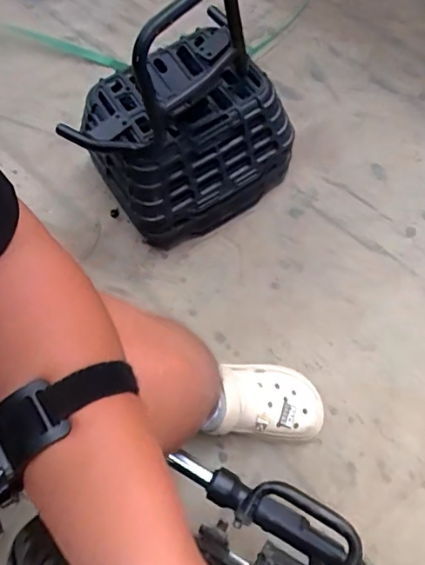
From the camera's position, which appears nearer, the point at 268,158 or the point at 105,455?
the point at 105,455

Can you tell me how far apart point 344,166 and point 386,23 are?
1.197 feet

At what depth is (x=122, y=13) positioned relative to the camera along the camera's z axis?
109.9cm

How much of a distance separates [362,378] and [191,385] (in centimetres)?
54.6

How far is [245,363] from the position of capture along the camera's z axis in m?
0.862

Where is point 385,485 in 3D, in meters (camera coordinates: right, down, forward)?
(0.277, 0.326, 0.831)

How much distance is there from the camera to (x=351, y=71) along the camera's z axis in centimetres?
106.2

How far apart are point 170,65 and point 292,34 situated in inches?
14.75

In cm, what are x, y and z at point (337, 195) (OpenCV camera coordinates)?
(24.1, -16.9, 98.0)

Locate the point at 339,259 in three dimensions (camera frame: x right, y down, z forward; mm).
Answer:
(232, -42, 934)

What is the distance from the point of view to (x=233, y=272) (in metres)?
0.933

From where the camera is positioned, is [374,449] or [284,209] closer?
[374,449]

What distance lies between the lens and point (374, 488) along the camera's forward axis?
0.834 m

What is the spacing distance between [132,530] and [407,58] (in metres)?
1.093

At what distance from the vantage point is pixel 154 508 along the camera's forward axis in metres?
0.266

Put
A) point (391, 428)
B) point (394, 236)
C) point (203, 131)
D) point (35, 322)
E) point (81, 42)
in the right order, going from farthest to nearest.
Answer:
point (81, 42) → point (394, 236) → point (391, 428) → point (203, 131) → point (35, 322)

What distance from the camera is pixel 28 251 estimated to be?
0.329 m

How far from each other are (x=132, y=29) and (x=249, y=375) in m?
0.773

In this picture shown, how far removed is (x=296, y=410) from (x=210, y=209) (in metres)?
0.363

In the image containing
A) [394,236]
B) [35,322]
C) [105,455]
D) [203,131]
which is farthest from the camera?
[394,236]

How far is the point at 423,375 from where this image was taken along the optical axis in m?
0.874

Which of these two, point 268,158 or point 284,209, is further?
point 284,209

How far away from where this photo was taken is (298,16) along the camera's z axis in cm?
106.5
